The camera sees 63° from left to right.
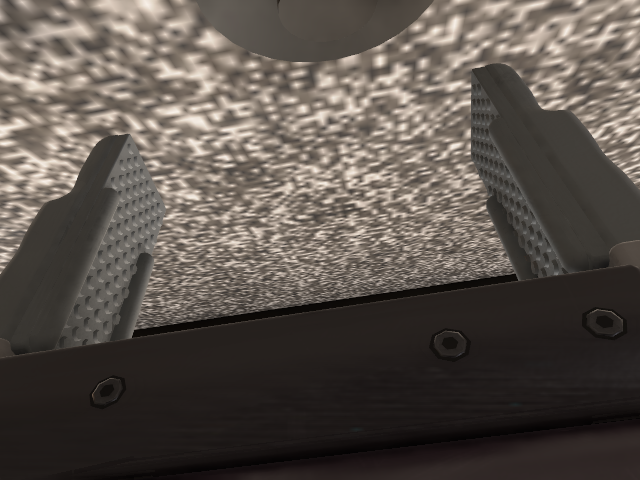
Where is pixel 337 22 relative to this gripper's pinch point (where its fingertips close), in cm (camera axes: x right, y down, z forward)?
(0.9, -3.1, -1.0)

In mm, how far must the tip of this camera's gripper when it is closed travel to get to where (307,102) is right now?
63

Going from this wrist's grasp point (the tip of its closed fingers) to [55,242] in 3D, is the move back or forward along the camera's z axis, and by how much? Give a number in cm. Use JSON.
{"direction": "back", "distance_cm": 4.0}

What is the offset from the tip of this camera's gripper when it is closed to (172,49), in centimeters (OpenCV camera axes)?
(-4.4, -3.4, 1.8)

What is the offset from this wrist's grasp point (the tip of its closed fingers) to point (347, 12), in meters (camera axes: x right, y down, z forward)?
(0.012, -0.033, -0.013)

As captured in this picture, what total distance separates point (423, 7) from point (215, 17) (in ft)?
0.20

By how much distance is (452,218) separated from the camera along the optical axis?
1.205 ft

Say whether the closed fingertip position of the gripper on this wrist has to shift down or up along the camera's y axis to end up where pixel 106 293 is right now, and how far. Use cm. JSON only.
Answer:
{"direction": "down", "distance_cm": 4.0}

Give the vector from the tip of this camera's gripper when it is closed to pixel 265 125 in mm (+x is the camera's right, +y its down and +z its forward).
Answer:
(-19, -21, 69)

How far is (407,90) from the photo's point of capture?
0.682ft

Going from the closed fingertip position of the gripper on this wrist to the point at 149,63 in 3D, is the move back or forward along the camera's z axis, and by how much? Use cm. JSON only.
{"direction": "forward", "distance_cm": 2.3}

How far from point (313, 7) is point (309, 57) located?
0.03m

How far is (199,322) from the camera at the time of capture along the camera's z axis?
0.60 m

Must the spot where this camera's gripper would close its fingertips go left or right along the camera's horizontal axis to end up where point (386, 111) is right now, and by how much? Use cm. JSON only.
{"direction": "right", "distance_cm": 3.3}

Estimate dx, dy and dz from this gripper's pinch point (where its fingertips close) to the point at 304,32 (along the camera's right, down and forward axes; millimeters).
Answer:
(0, -29, -8)

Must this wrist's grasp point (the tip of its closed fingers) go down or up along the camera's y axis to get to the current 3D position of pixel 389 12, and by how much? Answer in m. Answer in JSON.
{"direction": "up", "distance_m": 0.040}

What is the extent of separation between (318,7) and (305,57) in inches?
1.34

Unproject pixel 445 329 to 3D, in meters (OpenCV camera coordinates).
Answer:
(0.015, 0.011, 0.063)

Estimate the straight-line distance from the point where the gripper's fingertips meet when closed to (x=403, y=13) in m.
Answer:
0.05

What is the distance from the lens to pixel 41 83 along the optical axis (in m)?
0.18
